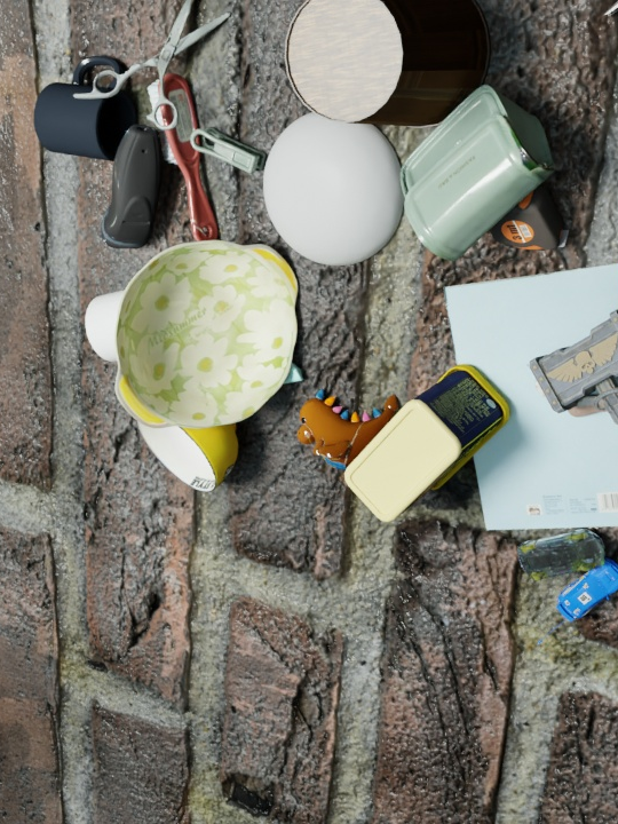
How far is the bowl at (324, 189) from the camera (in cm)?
100.5
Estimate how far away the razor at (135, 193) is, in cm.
108.1
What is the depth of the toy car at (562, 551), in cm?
102.9
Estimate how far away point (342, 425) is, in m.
1.047
